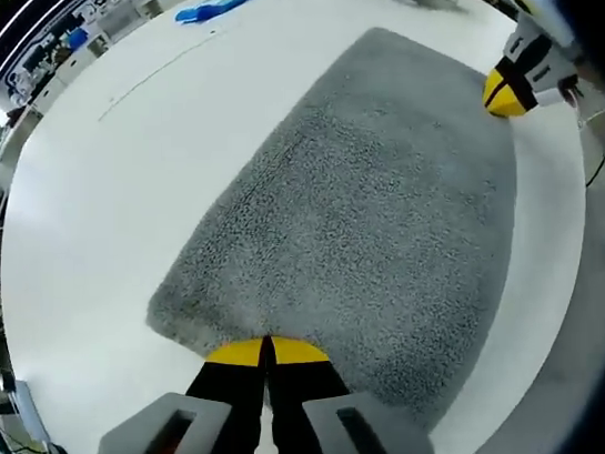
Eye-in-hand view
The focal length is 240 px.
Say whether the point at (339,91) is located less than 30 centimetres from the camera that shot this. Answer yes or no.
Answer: yes
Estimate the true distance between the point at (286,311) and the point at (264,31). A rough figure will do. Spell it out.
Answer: thirty-five centimetres
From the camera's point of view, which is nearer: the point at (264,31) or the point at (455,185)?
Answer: the point at (455,185)
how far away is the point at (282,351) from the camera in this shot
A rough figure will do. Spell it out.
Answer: nine centimetres
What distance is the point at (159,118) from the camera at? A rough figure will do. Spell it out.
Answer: twenty centimetres
